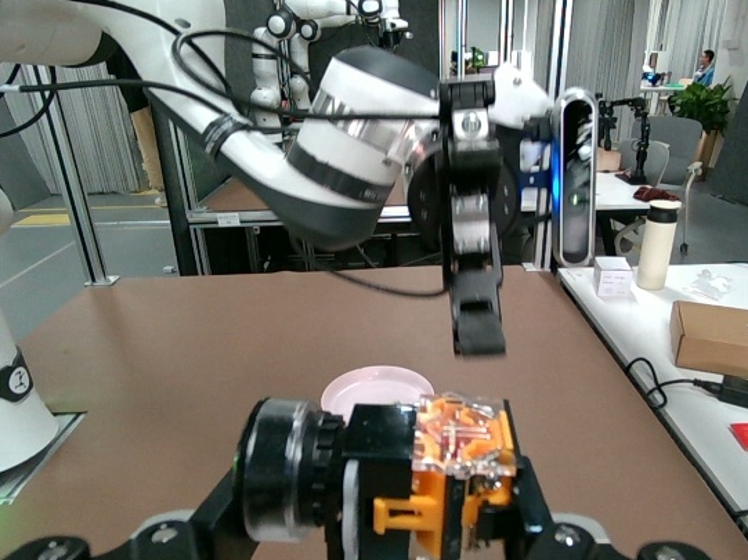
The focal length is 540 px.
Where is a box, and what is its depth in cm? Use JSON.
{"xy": [611, 275], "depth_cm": 129.9}
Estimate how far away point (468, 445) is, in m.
0.124
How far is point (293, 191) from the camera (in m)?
0.448
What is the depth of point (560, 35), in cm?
120.8
